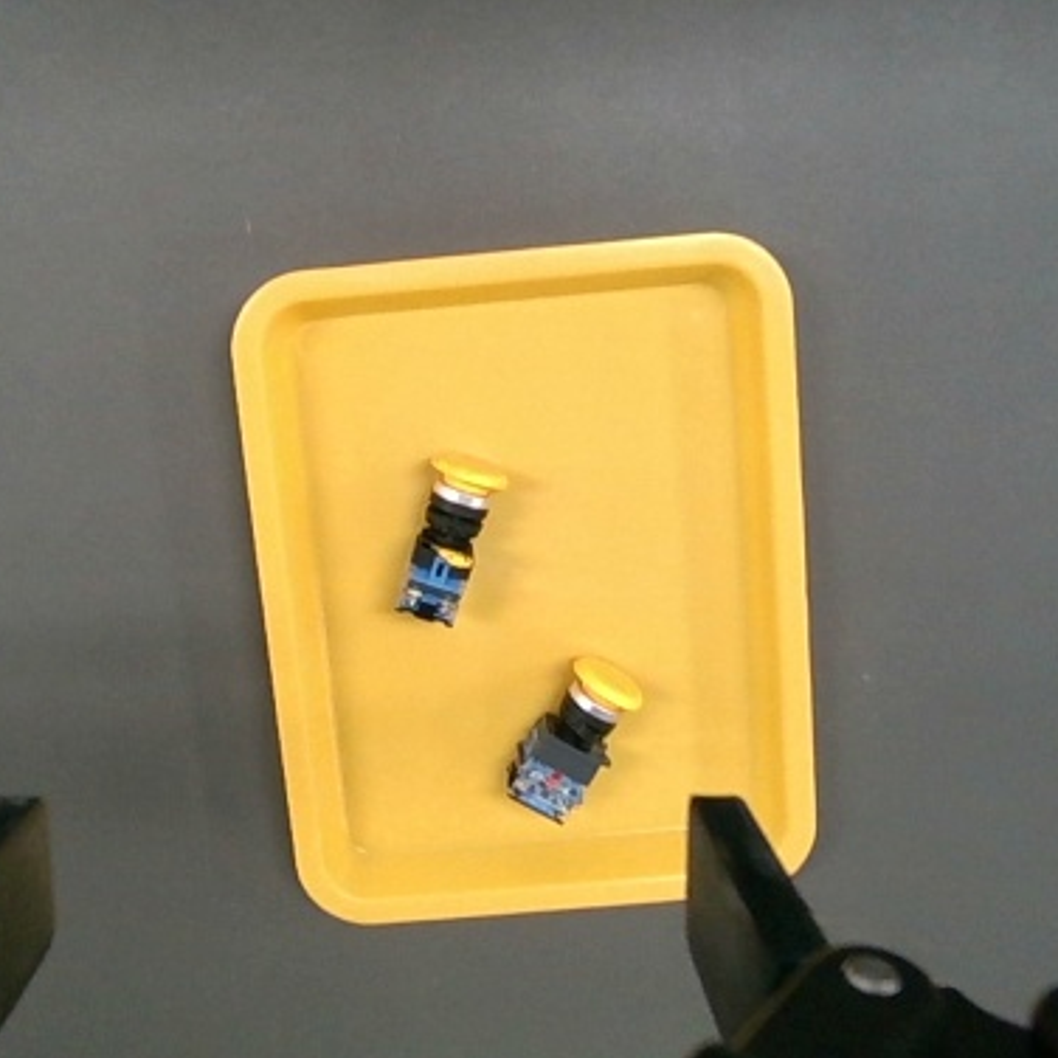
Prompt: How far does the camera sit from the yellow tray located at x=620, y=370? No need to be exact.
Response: 54 centimetres

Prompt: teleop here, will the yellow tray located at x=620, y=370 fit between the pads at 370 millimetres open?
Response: yes

